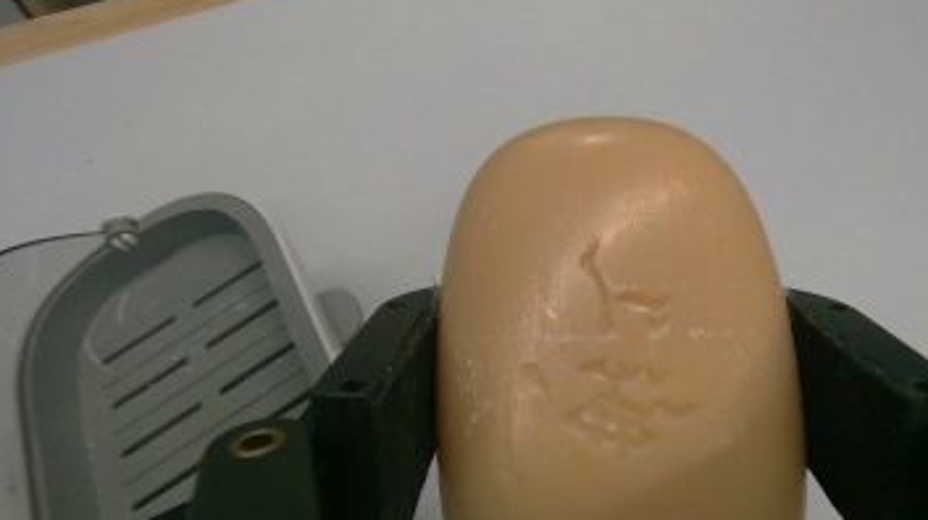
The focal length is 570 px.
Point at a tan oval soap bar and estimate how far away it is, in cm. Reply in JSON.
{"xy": [621, 405], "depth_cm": 7.5}
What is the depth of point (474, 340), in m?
0.08
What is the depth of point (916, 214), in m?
0.25
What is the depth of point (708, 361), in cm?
7.8
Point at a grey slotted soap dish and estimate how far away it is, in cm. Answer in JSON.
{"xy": [180, 347], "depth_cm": 17.0}
